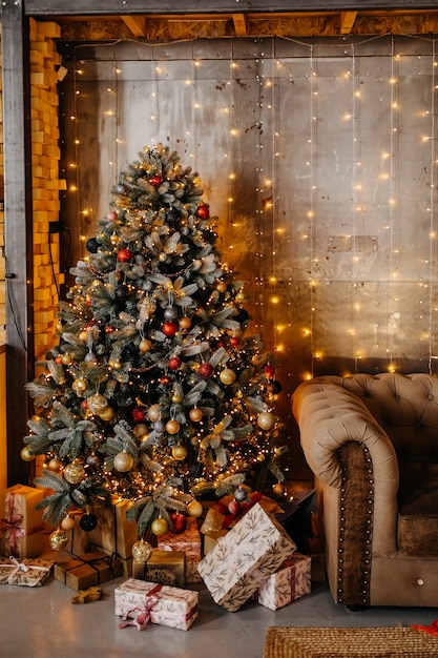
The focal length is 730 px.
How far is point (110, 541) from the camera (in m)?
3.436
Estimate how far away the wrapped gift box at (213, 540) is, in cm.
342.2
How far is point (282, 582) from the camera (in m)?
3.127
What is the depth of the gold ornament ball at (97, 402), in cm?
329.5
